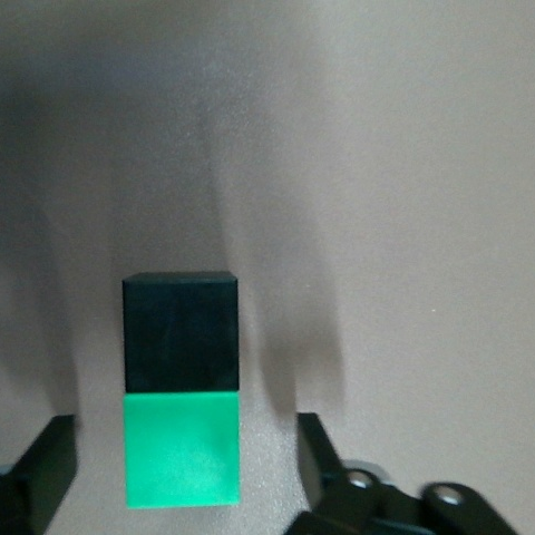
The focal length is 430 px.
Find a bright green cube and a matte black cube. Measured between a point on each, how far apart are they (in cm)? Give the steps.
Bright green cube: at (181, 435), depth ≈ 12.3 cm
Matte black cube: at (181, 318), depth ≈ 12.2 cm
Gap in the image plane ≈ 3.4 cm
Depth gap = 12.3 - 12.2 = 0.1 cm
Straight-line distance = sqrt(gap in the image plane^2 + depth gap^2) = sqrt(3.4^2 + 0.1^2) = 3.4 cm
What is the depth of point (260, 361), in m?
0.16
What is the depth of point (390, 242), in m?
0.17
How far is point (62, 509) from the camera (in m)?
0.16
